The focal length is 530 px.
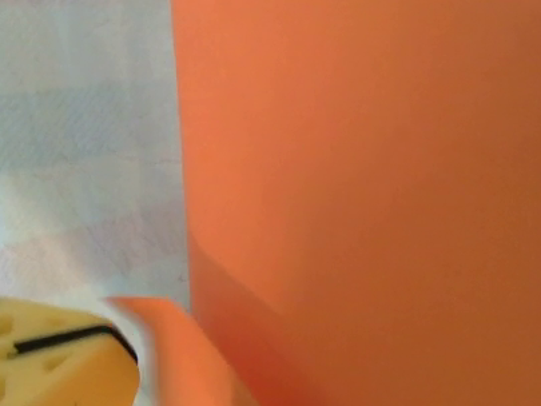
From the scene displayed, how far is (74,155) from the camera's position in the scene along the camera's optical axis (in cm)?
18.1

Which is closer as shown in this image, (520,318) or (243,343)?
(520,318)

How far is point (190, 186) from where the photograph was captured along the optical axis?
120 mm

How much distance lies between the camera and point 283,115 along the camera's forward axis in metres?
0.090

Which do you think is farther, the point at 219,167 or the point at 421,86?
the point at 219,167

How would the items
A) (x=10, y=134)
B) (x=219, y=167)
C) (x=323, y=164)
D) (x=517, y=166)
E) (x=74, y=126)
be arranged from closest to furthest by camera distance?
(x=517, y=166)
(x=323, y=164)
(x=219, y=167)
(x=74, y=126)
(x=10, y=134)

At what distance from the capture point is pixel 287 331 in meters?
0.099

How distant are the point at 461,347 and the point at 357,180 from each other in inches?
1.11

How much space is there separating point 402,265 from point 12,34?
17.9 cm

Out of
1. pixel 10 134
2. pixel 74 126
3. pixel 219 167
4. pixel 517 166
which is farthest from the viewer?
pixel 10 134

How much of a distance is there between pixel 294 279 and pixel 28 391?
0.055 metres

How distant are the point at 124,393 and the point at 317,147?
7.3 cm

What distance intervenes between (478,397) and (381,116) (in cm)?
4.1

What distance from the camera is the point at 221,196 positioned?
0.110 m

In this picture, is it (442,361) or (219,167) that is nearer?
(442,361)

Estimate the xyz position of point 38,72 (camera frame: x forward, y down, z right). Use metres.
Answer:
(0.186, -0.044, -0.079)

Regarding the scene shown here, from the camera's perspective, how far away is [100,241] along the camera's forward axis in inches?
7.13

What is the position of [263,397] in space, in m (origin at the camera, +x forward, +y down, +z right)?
(0.108, 0.041, -0.001)

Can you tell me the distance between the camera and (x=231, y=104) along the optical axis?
3.96 inches

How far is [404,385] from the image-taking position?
0.253ft

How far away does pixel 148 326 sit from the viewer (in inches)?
5.82

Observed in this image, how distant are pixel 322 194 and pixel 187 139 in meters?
0.043

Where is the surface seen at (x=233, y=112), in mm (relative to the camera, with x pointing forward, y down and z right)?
(101, -17, -7)
